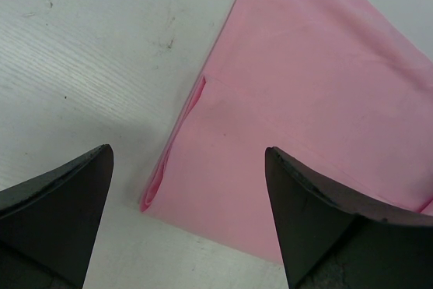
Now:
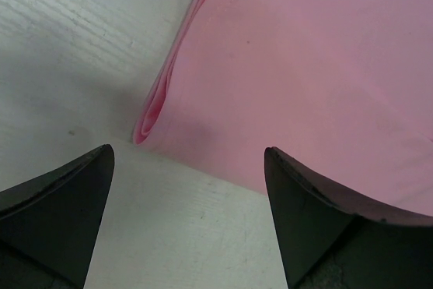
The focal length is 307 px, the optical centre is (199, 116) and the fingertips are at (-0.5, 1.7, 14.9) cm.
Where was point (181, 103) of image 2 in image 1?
[175, 181]
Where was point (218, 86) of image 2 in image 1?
[202, 167]
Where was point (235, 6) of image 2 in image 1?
[214, 111]
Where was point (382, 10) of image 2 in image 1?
[334, 102]
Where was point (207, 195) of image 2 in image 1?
[196, 251]
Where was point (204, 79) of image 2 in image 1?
[192, 163]
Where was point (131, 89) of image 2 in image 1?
[136, 176]
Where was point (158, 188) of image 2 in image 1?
[157, 245]
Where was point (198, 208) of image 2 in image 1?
[190, 262]
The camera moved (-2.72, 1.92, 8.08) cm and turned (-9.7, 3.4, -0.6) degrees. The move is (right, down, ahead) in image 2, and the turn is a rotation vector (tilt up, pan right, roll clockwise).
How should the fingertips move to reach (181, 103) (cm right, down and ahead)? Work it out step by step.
Same point in image 1: (175, 181)
Lens distortion: small
Without the rotation = (175, 181) rotated by (9.7, -3.4, 0.6) degrees = (157, 128)
Parallax in y = 128 - 103 = 25 px
Pixels from centre = 128 - 116 = 12 px
Depth = (focal length * move down - pixels from centre * move ahead) / parallax = (307 * 1.92 - 12 * 8.08) / 25 = (589.44 - 96.96) / 25 = 492.48 / 25 = 19.7 cm
Right of the camera = (x - centre x) * depth / focal length = (181 - 199) * 19.7 / 307 = -1.2 cm
Down from the camera = (y - centre y) * depth / focal length = (103 - 116) * 19.7 / 307 = -0.8 cm
Offset = (right, down, depth) - fingertips = (-1.2, -0.8, 19.7) - (-0.5, 1.7, 14.9) = (-0.7, -2.5, 4.8) cm
Between the fingers? no
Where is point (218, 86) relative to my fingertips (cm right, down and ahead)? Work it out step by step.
Same point in image 1: (202, 167)
Lens distortion: small
Without the rotation = (202, 167) rotated by (9.7, -3.4, 0.6) degrees = (184, 115)
Parallax in x = 184 - 218 = -34 px
Pixels from centre = 184 - 199 = -15 px
Depth = (focal length * move right - pixels from centre * move ahead) / parallax = (307 * (-2.72) - (-15) * 8.08) / (-34) = (-835.04 - (-121.2)) / (-34) = -713.84 / (-34) = 21.0 cm
Right of the camera = (x - centre x) * depth / focal length = (218 - 199) * 21.0 / 307 = 1.3 cm
Down from the camera = (y - centre y) * depth / focal length = (86 - 116) * 21.0 / 307 = -2.1 cm
Offset = (right, down, depth) - fingertips = (1.3, -2.1, 21.0) - (-0.5, 1.7, 14.9) = (1.8, -3.8, 6.1) cm
Between the fingers? no
